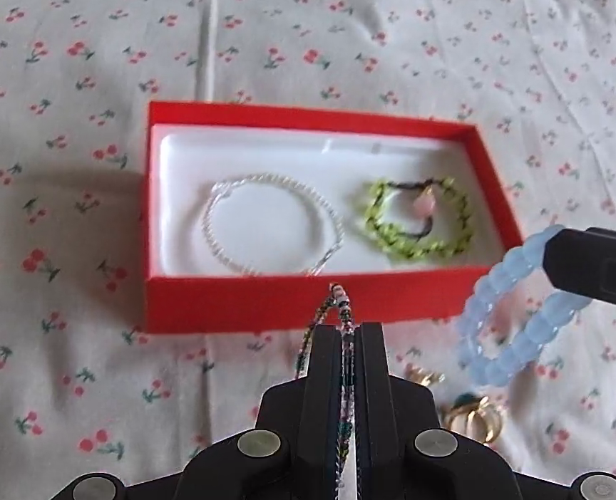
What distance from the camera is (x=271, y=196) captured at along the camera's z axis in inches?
9.92

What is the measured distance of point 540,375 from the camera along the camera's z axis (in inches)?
10.62

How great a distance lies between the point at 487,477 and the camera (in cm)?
7.0

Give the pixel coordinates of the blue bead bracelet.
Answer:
(500, 313)

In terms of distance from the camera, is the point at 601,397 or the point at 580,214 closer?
the point at 601,397

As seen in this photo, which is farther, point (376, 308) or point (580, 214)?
point (580, 214)

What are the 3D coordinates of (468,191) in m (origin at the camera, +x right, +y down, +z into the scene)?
(0.088, -0.031, 0.278)

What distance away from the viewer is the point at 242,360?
24.2 centimetres

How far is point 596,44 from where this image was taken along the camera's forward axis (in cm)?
46.2

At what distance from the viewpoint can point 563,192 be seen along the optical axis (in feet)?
1.15

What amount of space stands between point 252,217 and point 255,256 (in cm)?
2.0

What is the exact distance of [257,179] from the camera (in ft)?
0.83

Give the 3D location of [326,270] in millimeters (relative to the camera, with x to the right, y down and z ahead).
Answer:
(8, 9, 238)

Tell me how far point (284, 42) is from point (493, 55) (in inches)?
7.68

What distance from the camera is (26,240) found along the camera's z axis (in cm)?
23.5

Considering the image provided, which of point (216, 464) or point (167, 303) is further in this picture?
point (167, 303)

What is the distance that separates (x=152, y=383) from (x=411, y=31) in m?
0.33

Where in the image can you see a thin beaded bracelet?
[343, 305]

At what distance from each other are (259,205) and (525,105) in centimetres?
25.6
